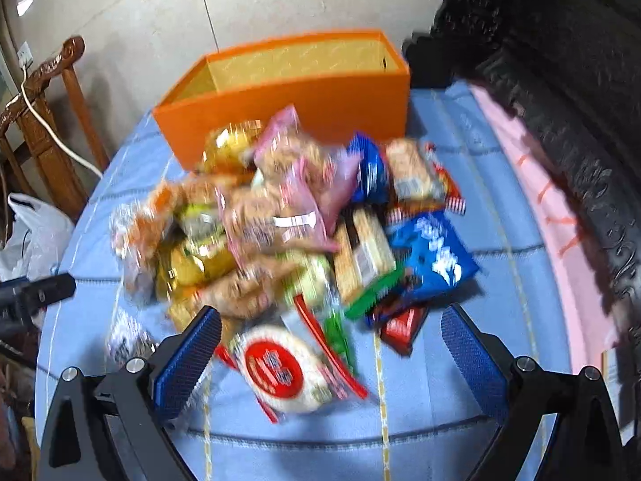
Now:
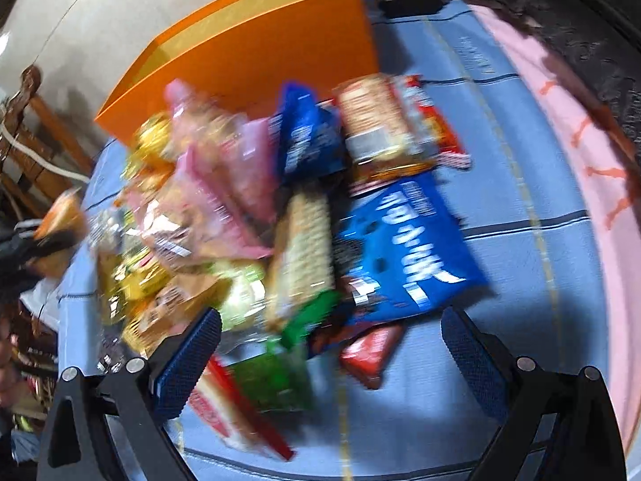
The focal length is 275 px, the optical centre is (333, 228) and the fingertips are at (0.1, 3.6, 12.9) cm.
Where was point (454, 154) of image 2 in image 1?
[454, 203]
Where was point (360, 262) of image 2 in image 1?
[409, 258]
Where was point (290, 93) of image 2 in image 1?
[361, 142]
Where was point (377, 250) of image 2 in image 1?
[418, 252]
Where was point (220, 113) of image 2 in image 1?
[311, 140]
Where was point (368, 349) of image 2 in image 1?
[403, 324]
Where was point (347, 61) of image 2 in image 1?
[387, 123]
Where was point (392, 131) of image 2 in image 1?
[422, 182]
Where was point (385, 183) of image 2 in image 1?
[409, 217]
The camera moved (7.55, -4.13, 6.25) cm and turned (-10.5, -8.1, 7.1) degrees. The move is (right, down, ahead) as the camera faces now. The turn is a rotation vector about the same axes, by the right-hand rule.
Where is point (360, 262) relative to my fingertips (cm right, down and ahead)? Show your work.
Match in image 1: (409, 258)
Lens distortion: small
Corrected for the turn = (409, 258) rotated by (10.5, 8.1, -7.1) degrees = (453, 195)
Shift in x = 453 - 360 = 93 px
Pixels from centre = 453 - 333 = 120 px
Depth = (focal length * move right - pixels from centre * move ahead) / shift = (275 * 7.55 - 120 * 6.25) / 93 = (2076.25 - 750) / 93 = 1326.25 / 93 = 14.3 cm
Right of the camera = (x - centre x) * depth / focal length = (360 - 333) * 14.3 / 275 = 1.4 cm
Down from the camera = (y - centre y) * depth / focal length = (262 - 228) * 14.3 / 275 = 1.8 cm
From the fingertips = (right, down, depth) - fingertips = (1.4, 1.8, 14.3) - (0.1, 3.6, 12.9) = (1.3, -1.8, 1.4) cm
Would closing now pinch that exact spot? no
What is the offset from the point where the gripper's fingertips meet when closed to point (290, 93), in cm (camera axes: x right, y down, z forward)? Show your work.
Match in image 1: (361, 142)
Lens distortion: large, but it mostly cancels out here
Corrected for the turn = (361, 142) rotated by (10.5, 8.1, -7.1) degrees = (390, 74)
Shift in x = 390 - 290 = 100 px
Pixels from centre = 390 - 333 = 57 px
Depth = (focal length * move right - pixels from centre * move ahead) / shift = (275 * 7.55 - 57 * 6.25) / 100 = (2076.25 - 356.25) / 100 = 1720 / 100 = 17.2 cm
Right of the camera: about -3.0 cm
Down from the camera: about -9.3 cm
From the fingertips = (right, down, depth) - fingertips = (-3.0, -9.3, 17.2) - (0.1, 3.6, 12.9) = (-3.1, -12.9, 4.3) cm
Would closing now pinch that exact spot? no
